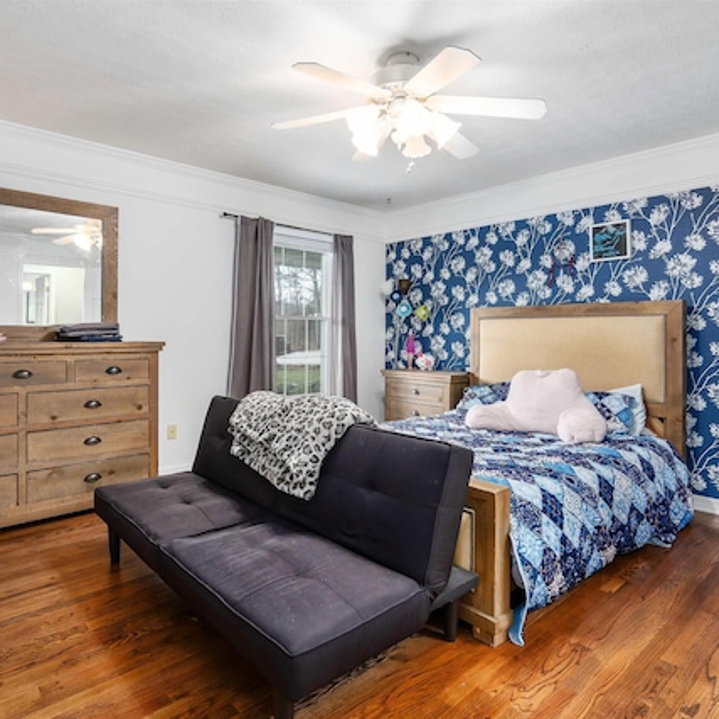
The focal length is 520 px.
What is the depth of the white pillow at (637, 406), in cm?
335.9
